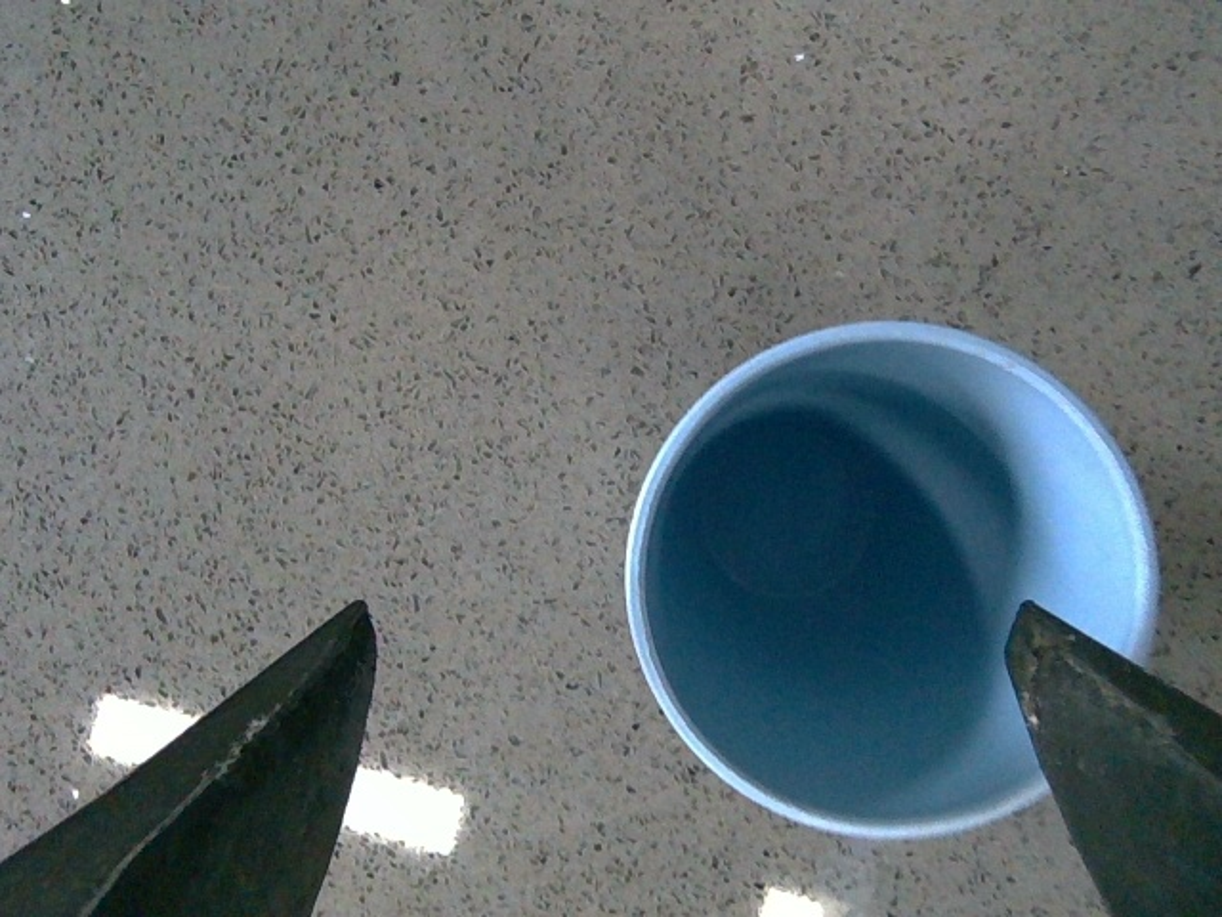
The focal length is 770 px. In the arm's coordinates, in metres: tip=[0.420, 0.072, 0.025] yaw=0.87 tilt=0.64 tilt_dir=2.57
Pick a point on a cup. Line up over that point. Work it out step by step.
Cup: at (850, 516)
Where the gripper would land: (676, 623)
Error right in the picture: about 0.049 m
Error up in the picture: about 0.022 m
Picture right, in the arm's axes = (cos(yaw), sin(yaw)) = (cos(0.87), sin(0.87)) = (0.645, 0.764)
Picture up, in the arm's axes = (-sin(yaw), cos(yaw)) = (-0.764, 0.645)
Move = error right * picture right + error up * picture up = 0.049 * (0.645, 0.764) + 0.022 * (-0.764, 0.645) = (0.015, 0.052) m
Goal = tip + move = (0.420, 0.072) + (0.015, 0.052) = (0.435, 0.124) m
Distance to move = sqrt(0.015^2 + 0.052^2) = 0.054 m
Already lined up (within 0.02 m)? 0.054 >= 0.02, so no
